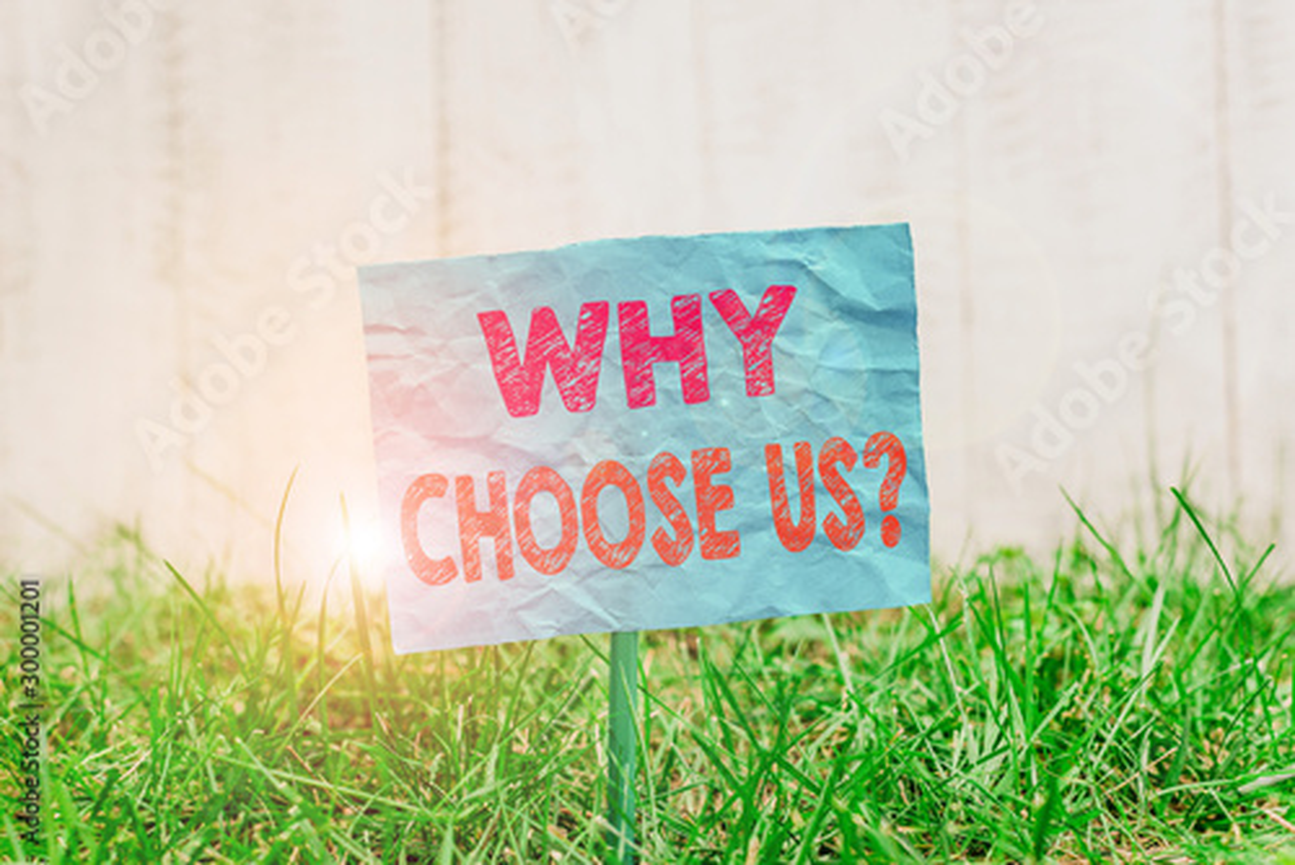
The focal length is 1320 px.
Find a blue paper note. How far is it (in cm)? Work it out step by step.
Pixel: (646, 433)
Edges: (382, 459), (915, 407)
Size in the image = √((915 − 382)² + (459 − 407)²) = 536 px
True size ≈ 14.0 cm
Depth = focal length × true size / size in the image = 1320 × 14.0 / 536 = 34.5 cm
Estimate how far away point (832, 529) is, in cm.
35.2
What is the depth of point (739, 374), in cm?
34.9
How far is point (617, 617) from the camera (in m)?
0.343
